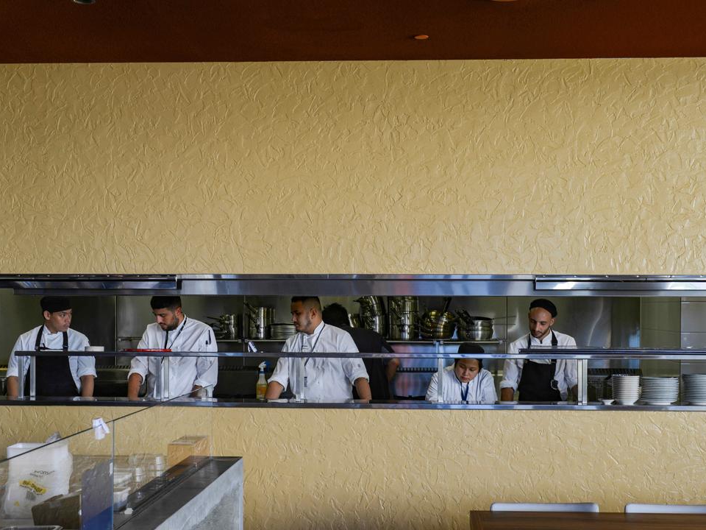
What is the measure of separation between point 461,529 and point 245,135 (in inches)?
81.0

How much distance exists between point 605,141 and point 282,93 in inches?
59.3

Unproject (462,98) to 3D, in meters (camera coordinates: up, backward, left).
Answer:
(0.77, -3.77, -0.51)

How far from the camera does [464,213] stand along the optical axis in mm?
3751

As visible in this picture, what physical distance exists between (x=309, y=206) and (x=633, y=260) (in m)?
1.50

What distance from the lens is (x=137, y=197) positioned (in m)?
3.86

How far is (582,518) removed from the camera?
2809 mm

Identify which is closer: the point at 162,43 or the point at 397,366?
the point at 162,43

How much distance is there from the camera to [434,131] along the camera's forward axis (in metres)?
3.77

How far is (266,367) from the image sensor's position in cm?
544

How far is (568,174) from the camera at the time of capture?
3.73 m

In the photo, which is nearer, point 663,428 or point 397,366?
point 663,428

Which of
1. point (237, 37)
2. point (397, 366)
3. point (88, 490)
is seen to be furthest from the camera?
point (397, 366)

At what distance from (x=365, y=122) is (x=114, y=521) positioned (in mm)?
2326

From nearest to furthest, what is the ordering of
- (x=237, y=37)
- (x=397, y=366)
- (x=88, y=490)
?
(x=88, y=490)
(x=237, y=37)
(x=397, y=366)

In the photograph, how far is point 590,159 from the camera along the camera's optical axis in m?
3.72

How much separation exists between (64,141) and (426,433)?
85.8 inches

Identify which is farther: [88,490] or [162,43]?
[162,43]

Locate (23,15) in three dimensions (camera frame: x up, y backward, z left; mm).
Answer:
(966, -3178, 1277)

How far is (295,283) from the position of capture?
3.88 metres

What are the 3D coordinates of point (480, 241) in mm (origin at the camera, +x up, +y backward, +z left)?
(110, -3745, -586)

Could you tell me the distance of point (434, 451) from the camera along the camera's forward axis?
368cm

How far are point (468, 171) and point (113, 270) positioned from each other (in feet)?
5.67
